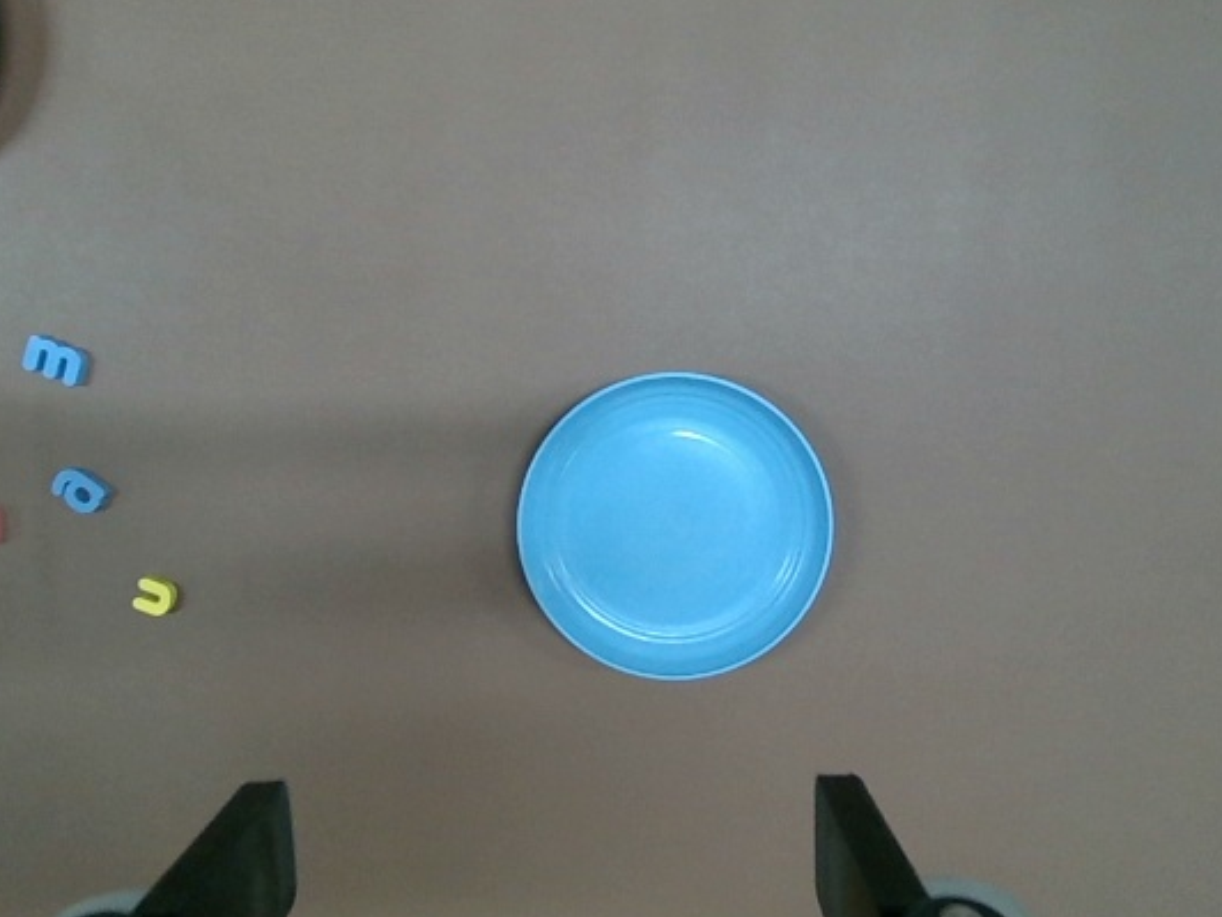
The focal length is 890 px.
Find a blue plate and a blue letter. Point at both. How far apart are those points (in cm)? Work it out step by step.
Blue plate: pixel (678, 506), depth: about 57.4 cm
Blue letter: pixel (49, 357), depth: about 57.0 cm
Difference across the image: about 41.8 cm
Depth difference = 57.4 - 57.0 = 0.4 cm
Total distance = sqrt(difference across the image^2 + depth difference^2) = sqrt(41.8^2 + 0.4^2) = 41.8 cm
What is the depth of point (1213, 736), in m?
0.589
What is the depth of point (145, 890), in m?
0.636
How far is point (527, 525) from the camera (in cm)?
56.1
